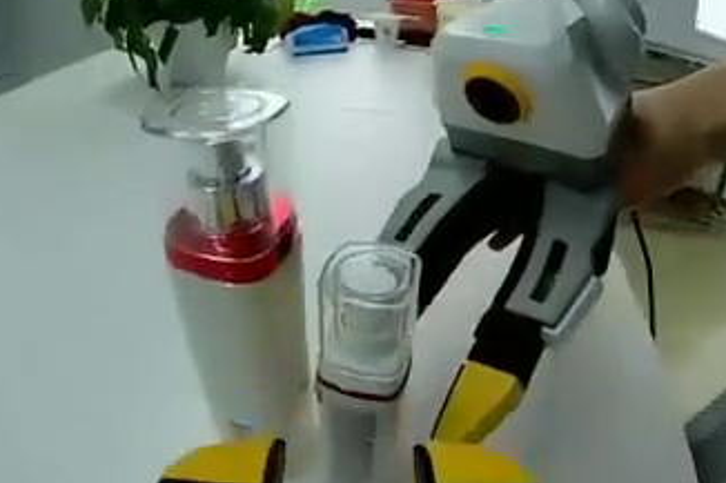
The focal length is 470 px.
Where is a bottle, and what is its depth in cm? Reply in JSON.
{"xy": [368, 290], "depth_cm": 13.6}
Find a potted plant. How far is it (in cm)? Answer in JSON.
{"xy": [174, 10], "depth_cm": 65.7}
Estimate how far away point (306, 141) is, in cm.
55.2
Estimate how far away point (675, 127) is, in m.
0.186
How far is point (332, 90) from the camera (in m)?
0.762
